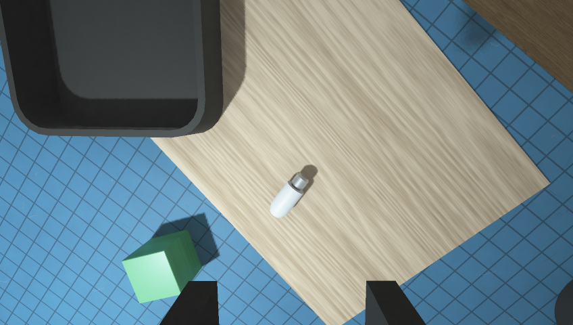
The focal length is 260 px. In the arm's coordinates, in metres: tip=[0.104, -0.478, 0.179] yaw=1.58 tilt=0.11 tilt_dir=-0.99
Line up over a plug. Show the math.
Plug: at (288, 196)
Where the gripper would land: (306, 185)
Gap right in the picture ≈ -0.016 m
Gap up in the picture ≈ -0.005 m
Picture right, in the arm's axes = (cos(yaw), sin(yaw)) = (cos(1.58), sin(1.58)) = (-0.009, 1.000)
Picture up, in the arm's axes = (-sin(yaw), cos(yaw)) = (-1.000, -0.009)
Move = gap right · picture right + gap up · picture up = -0.016 · (-0.009, 1.000) + (-0.005) · (-1.000, -0.009) = (0.005, -0.016) m
New position = tip + move = (0.104, -0.478) + (0.005, -0.016) = (0.109, -0.494) m
Length of the move = √(0.005² + (-0.016)²) = 0.017 m
Lined up before the move (within 0.02 m)? 0.017 < 0.02, so yes
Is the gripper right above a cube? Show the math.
Cube: at (162, 266)
Where the gripper would land: (306, 185)
Gap right in the picture ≈ -0.135 m
Gap up in the picture ≈ -0.069 m
Picture right, in the arm's axes = (cos(yaw), sin(yaw)) = (cos(1.58), sin(1.58)) = (-0.009, 1.000)
Picture up, in the arm's axes = (-sin(yaw), cos(yaw)) = (-1.000, -0.009)
Move = gap right · picture right + gap up · picture up = -0.135 · (-0.009, 1.000) + (-0.069) · (-1.000, -0.009) = (0.070, -0.134) m
New position = tip + move = (0.104, -0.478) + (0.070, -0.134) = (0.174, -0.612) m
Length of the move = √(0.070² + (-0.134)²) = 0.151 m
Lined up (within 0.02 m)? 0.151 ≥ 0.02, so no
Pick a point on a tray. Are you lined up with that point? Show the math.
Tray: at (113, 66)
Where the gripper would land: (306, 185)
Gap right in the picture ≈ -0.193 m
Gap up in the picture ≈ 0.120 m
Picture right, in the arm's axes = (cos(yaw), sin(yaw)) = (cos(1.58), sin(1.58)) = (-0.009, 1.000)
Picture up, in the arm's axes = (-sin(yaw), cos(yaw)) = (-1.000, -0.009)
Move = gap right · picture right + gap up · picture up = -0.193 · (-0.009, 1.000) + 0.120 · (-1.000, -0.009) = (-0.118, -0.194) m
New position = tip + move = (0.104, -0.478) + (-0.118, -0.194) = (-0.014, -0.672) m
Length of the move = √((-0.118)² + (-0.194)²) = 0.227 m
Lined up (within 0.02 m)? 0.227 ≥ 0.02, so no
